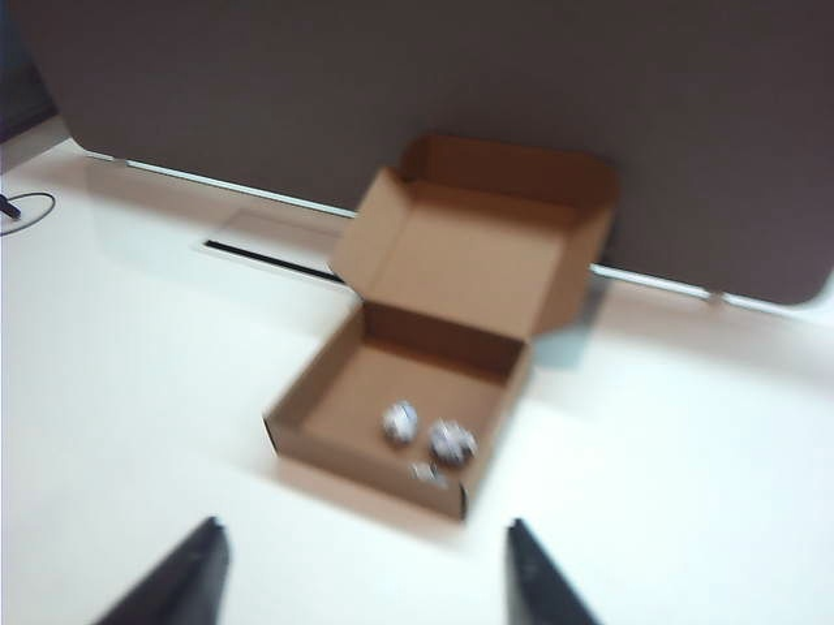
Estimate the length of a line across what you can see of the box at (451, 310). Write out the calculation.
True size: about 24.0 cm
Endpoints: (331, 260), (529, 344)
Apparent size = sqrt((529 - 331)^2 + (344 - 260)^2) = 215 px
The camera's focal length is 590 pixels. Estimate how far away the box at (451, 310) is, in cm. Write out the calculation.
Depth = focal length * true size / apparent size = 590 * 24.0 / 215 = 65.9 cm
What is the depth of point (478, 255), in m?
0.669
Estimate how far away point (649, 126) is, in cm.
59.7
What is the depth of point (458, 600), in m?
0.478
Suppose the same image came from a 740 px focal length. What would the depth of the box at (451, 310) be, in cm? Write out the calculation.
Depth = focal length * true size / apparent size = 740 * 24.0 / 215 = 82.6 cm
